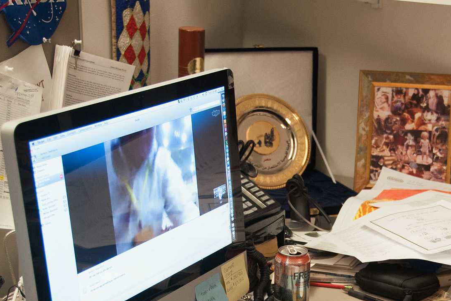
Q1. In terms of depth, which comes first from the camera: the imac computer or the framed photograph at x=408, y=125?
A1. The imac computer

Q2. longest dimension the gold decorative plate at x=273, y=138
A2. 0.8 ft

